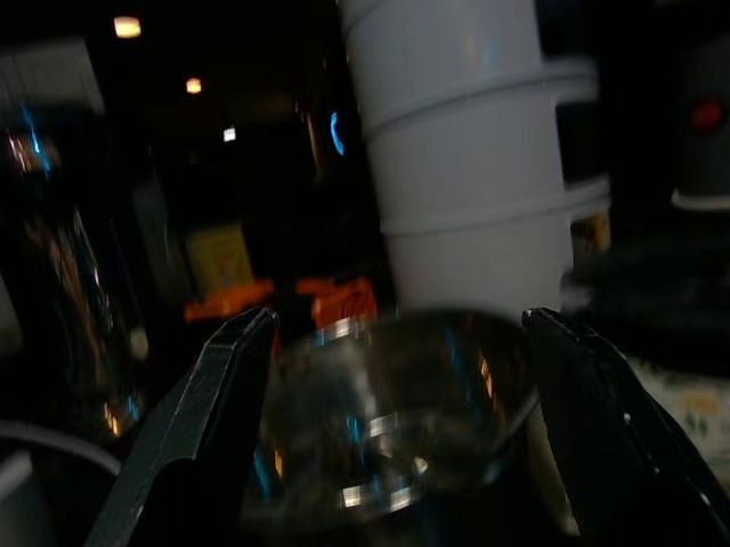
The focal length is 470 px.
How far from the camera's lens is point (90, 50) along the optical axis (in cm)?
54.8

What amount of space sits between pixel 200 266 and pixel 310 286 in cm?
12.3

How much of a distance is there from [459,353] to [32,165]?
12.21 inches

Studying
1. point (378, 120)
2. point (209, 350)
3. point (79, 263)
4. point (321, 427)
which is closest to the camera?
point (209, 350)

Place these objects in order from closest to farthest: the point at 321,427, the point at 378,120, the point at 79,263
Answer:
the point at 321,427
the point at 79,263
the point at 378,120

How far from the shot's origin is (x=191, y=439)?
0.066 meters

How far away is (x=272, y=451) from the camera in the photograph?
22.5cm

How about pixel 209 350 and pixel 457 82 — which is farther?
pixel 457 82

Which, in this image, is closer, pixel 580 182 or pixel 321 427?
pixel 321 427

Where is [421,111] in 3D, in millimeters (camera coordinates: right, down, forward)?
(46, -141, 408)

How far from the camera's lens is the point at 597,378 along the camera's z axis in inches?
3.05

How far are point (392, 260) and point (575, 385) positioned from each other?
396mm

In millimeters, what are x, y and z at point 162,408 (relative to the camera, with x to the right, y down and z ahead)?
(-32, 21, 71)

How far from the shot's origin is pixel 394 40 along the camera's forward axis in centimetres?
40.7

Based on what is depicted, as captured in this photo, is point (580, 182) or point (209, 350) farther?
point (580, 182)

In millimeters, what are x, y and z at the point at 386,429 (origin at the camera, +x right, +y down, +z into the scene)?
(9, 84, 248)

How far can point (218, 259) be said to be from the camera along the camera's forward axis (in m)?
0.508

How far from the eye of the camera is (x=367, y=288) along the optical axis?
0.474m

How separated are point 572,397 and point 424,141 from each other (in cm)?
35.6

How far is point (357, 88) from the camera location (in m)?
0.469

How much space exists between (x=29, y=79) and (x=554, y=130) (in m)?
0.583

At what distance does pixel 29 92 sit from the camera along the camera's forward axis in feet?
1.771

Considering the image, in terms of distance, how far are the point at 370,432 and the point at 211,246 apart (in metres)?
0.328
